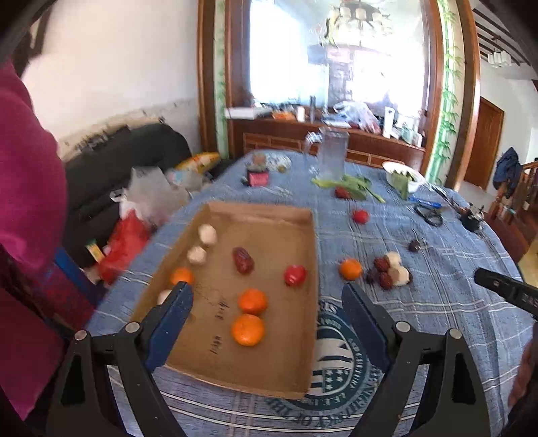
Operator: Give the pixel coordinates of the shallow cardboard tray.
Robot: (304, 336)
Operator: Give a pixel on a red date, and its distance along the optical axis in millimeters.
Robot: (243, 260), 284 mm
Operator: Find the distance between the tangerine @ (350, 269) and the camera. (Unit: millimeters)
Robot: 274
Operator: Can you tell whether the red fruit @ (295, 275) is broader than 10 mm? Yes or no?
Robot: Yes.
